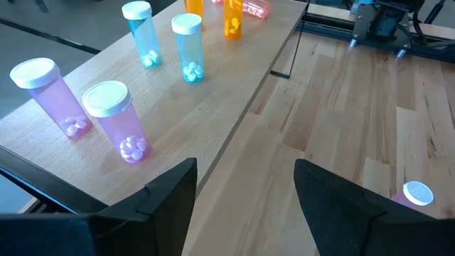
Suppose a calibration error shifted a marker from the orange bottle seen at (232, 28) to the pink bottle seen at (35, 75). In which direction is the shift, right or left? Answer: left
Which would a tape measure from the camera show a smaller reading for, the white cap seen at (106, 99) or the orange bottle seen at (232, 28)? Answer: the white cap
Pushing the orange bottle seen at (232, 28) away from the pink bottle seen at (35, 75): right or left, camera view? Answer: right
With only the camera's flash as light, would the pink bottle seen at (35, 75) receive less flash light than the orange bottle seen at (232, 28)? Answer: no
